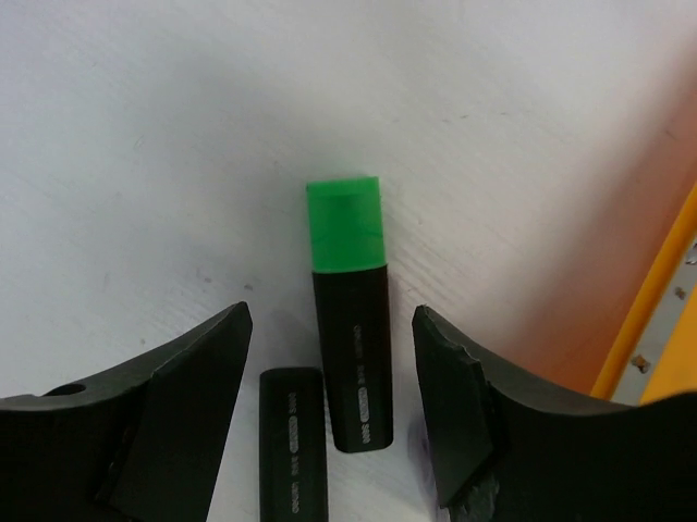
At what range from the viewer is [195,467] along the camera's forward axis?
9.8 cm

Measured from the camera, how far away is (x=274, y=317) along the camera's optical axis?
16.3 cm

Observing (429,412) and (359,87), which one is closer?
(429,412)

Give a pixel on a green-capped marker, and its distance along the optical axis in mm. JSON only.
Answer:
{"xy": [349, 327], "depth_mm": 152}

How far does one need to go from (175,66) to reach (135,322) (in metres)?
0.09

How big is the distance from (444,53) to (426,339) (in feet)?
0.34

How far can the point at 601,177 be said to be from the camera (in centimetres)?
16.7

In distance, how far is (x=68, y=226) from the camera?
0.15 meters

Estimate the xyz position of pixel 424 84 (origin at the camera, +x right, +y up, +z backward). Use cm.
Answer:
(2.8, 6.7, -15.5)

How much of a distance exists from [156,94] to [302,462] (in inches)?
5.64

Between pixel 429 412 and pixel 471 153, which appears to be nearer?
pixel 429 412

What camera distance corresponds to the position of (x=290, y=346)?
165mm

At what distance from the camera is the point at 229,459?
17.0cm

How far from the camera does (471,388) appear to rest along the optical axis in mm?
80

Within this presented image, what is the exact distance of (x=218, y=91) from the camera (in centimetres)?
14.9

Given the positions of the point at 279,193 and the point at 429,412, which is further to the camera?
the point at 279,193

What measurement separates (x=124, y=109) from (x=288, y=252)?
7.5 cm

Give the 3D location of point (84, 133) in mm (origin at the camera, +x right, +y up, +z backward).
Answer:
(-92, 47, -147)
